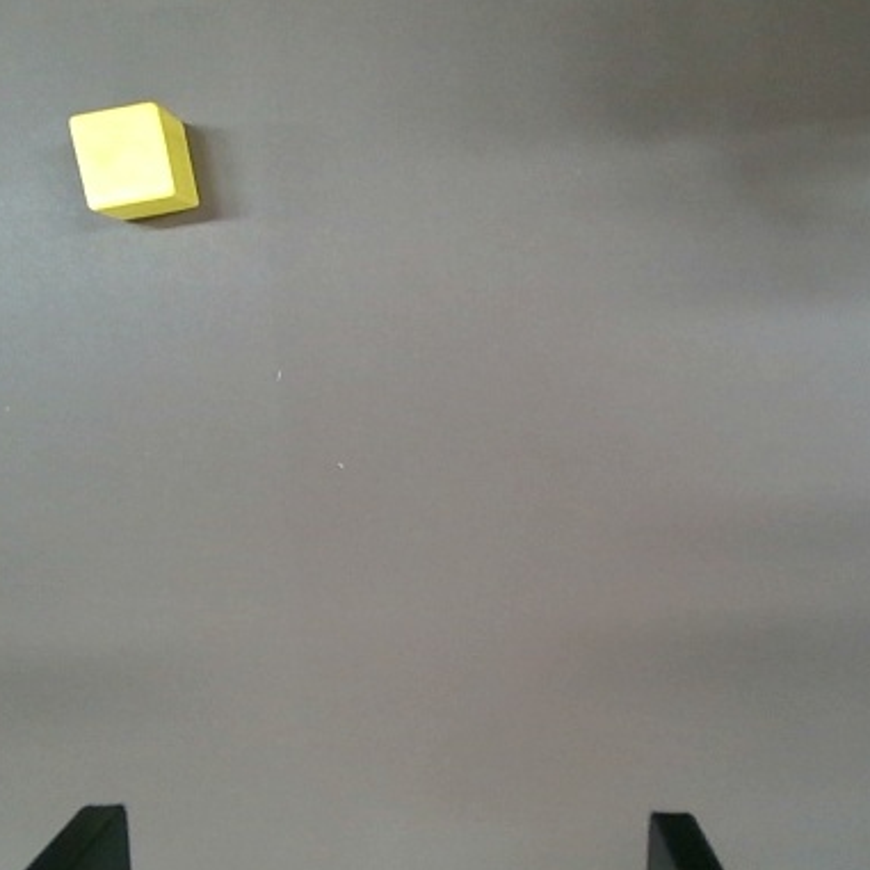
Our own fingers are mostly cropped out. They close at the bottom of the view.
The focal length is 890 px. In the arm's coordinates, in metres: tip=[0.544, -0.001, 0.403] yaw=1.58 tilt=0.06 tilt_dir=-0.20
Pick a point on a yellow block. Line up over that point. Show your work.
Yellow block: pixel (133, 154)
Going straight down, the gripper lands at: (440, 497)
Gap right in the picture ~ -0.161 m
Gap up in the picture ~ 0.196 m
Picture right, in the arm's axes = (cos(yaw), sin(yaw)) = (cos(1.58), sin(1.58)) = (-0.009, 1.000)
Picture up, in the arm's axes = (-sin(yaw), cos(yaw)) = (-1.000, -0.009)
Move = gap right * picture right + gap up * picture up = -0.161 * (-0.009, 1.000) + 0.196 * (-1.000, -0.009) = (-0.195, -0.163) m
Target = tip + move = (0.544, -0.001) + (-0.195, -0.163) = (0.349, -0.164) m
Length of the move = sqrt((-0.195)**2 + (-0.163)**2) = 0.254 m
Lined up already (within 0.02 m)? 0.254 >= 0.02, so no
